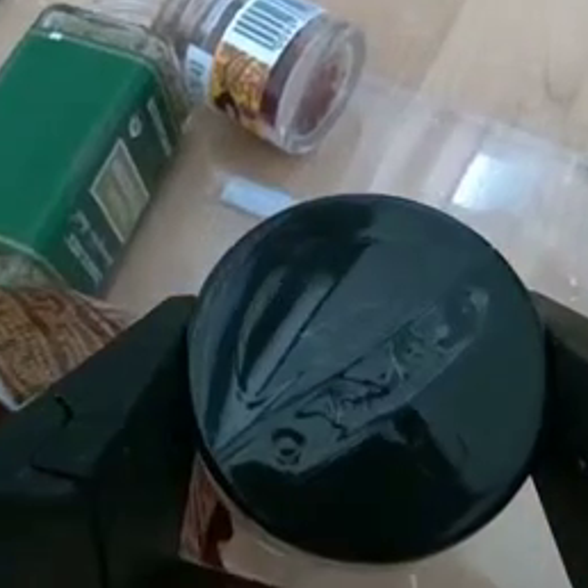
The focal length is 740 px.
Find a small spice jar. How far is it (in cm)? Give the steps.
Location: (267, 53)
Opposite edges: (162, 4), (345, 102)
Size in pixels = √((345 - 162)² + (102 - 4)²) = 208 px
Physical size ≈ 5.9 cm
Depth = focal length · physical size / size in pixels = 740 · 5.9 / 208 = 21.0 cm
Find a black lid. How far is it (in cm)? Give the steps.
Location: (370, 338)
Opposite edges: (192, 378), (543, 378)
Size in pixels = 543 - 192 = 351 px
Physical size ≈ 3.8 cm
Depth = focal length · physical size / size in pixels = 740 · 3.8 / 351 = 8.0 cm
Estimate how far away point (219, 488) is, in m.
0.079
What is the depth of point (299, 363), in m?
0.080
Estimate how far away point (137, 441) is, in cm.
7.1
